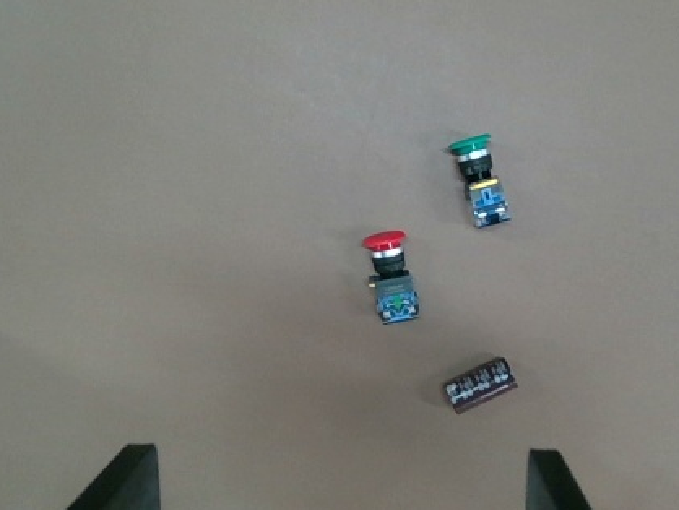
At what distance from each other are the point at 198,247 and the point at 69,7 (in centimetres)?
24.2

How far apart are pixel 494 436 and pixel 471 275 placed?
0.515 feet

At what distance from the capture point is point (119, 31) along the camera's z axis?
57.0 cm

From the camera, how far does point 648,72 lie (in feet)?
1.778

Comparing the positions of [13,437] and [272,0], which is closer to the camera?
[272,0]

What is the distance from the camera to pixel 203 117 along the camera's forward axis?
0.574m

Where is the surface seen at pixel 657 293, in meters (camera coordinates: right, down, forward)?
(0.297, 0.036, 0.566)

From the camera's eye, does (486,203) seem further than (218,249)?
No

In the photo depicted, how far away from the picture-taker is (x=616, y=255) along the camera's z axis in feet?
1.852

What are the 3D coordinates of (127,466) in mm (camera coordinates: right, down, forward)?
(-46, 46, 141)

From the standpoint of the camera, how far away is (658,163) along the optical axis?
55.1 centimetres

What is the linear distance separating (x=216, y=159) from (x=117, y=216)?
10.6 centimetres

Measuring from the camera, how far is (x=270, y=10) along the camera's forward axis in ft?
1.834

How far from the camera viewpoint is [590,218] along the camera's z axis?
1.844 feet

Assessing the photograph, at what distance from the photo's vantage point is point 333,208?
0.577m

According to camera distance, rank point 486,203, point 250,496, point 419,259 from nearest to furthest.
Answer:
1. point 486,203
2. point 419,259
3. point 250,496

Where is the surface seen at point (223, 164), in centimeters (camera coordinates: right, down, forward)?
(-10.4, -8.2, 57.9)

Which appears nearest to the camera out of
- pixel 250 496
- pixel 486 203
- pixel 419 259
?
pixel 486 203

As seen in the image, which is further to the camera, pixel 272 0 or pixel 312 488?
pixel 312 488

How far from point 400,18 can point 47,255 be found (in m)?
0.388

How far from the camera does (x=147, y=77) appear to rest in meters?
0.574

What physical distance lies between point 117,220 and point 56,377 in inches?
6.37

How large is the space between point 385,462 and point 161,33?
44.6cm
